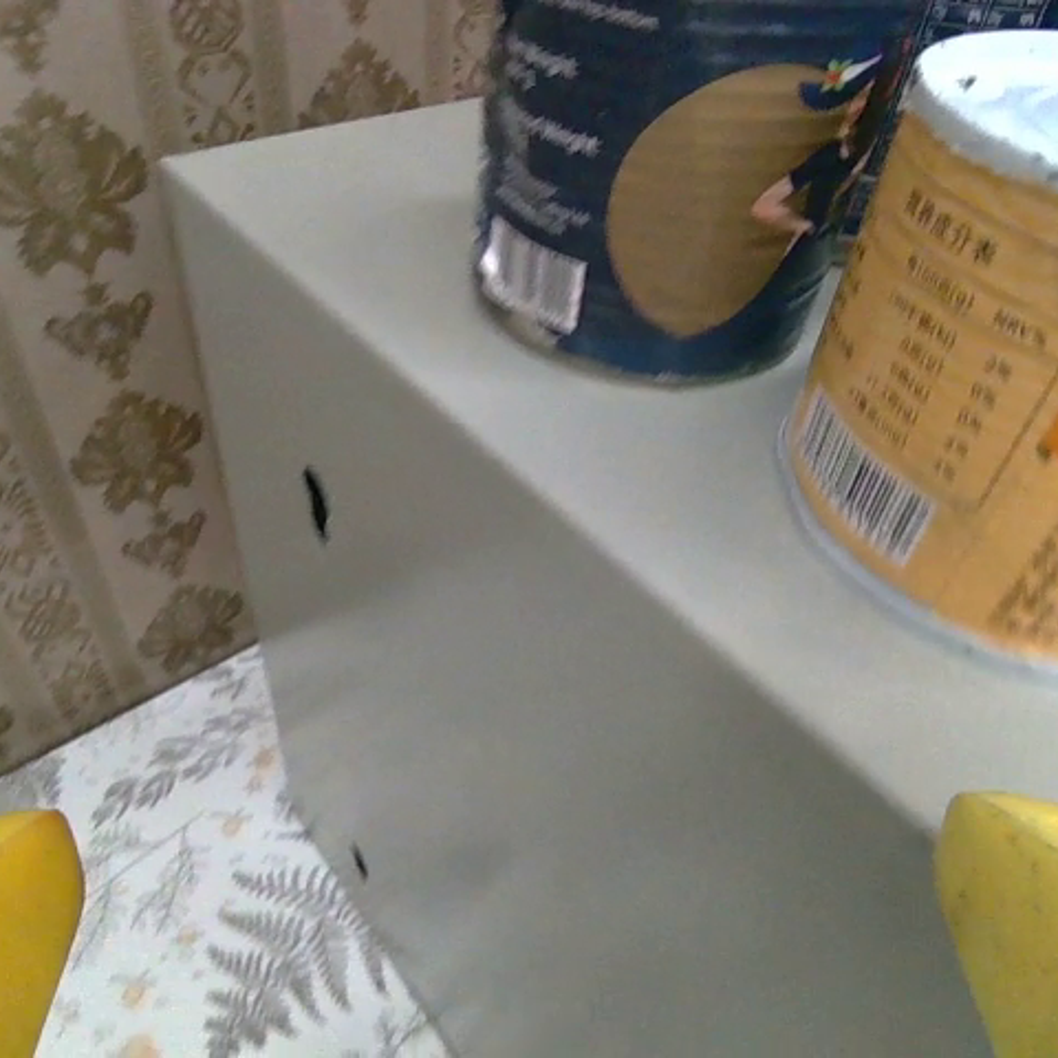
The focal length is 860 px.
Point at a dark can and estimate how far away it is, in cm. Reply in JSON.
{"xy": [675, 144], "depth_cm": 13.1}
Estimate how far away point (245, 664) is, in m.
0.537
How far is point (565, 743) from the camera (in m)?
0.166
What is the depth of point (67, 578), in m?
0.449
